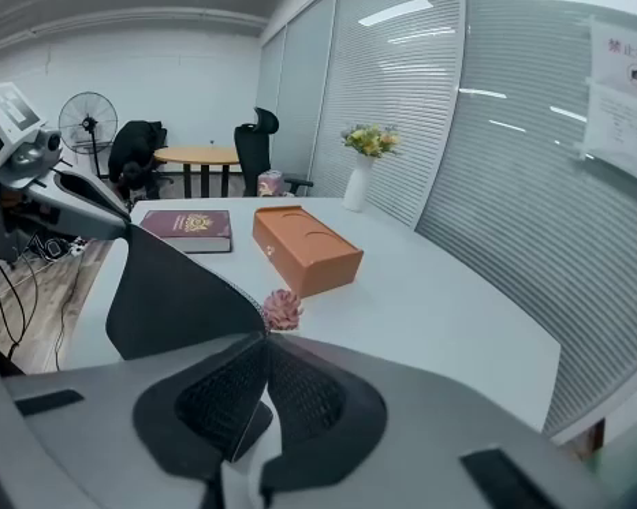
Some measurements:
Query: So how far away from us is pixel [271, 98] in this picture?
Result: It's 223.0 cm away.
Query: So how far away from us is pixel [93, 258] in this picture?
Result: It's 104.5 cm away.
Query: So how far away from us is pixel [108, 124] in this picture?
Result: It's 166.0 cm away.
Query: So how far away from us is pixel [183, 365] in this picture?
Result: It's 6.2 cm away.
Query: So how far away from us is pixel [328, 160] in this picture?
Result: It's 150.1 cm away.
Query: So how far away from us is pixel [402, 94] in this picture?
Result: It's 89.2 cm away.
